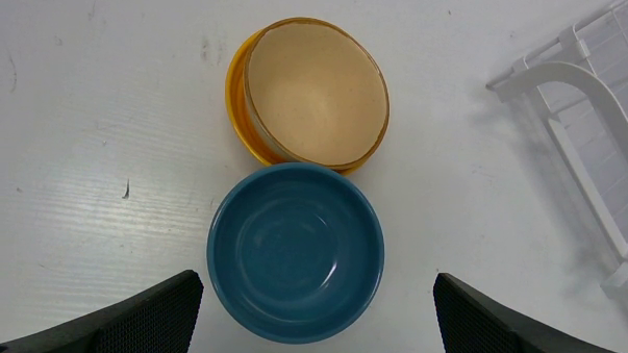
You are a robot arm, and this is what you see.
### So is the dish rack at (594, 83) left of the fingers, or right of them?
right

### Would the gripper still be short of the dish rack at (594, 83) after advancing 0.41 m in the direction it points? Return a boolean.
false

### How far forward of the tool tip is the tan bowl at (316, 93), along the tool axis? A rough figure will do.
0.23 m

